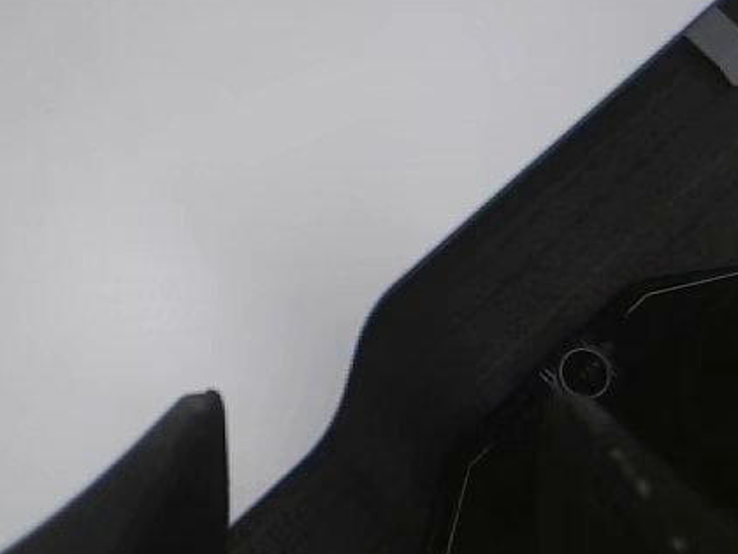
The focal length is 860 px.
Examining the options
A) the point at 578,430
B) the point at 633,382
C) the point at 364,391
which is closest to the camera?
the point at 578,430

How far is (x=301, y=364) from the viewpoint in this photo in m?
0.301

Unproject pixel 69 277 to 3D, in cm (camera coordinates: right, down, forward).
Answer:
(-10.6, 0.0, 30.7)

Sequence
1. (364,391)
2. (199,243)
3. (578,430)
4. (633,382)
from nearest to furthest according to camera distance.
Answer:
1. (578,430)
2. (199,243)
3. (633,382)
4. (364,391)

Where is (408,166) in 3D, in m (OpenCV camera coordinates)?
(0.015, -0.041, 0.317)

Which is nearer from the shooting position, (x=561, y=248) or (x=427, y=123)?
(x=427, y=123)

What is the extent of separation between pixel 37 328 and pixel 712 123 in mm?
906

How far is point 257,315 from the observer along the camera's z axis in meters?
0.305

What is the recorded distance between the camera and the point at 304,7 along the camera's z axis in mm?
331

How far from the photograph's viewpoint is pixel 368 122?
321 millimetres

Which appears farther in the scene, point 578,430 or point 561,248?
point 561,248

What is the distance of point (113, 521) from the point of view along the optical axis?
0.086m

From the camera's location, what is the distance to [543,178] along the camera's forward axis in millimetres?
1006

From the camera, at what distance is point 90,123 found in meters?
0.320

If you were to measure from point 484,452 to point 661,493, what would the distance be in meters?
0.780

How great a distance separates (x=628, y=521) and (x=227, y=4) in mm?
287

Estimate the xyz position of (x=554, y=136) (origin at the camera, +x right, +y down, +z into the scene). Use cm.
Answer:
(6.9, -5.2, 32.0)

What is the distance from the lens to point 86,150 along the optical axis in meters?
0.317

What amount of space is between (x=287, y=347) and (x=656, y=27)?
0.611 ft

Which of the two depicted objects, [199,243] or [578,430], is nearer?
[578,430]

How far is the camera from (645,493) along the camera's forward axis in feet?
0.300

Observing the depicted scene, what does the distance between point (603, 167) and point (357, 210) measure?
2.481 feet

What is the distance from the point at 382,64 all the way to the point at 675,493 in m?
0.257
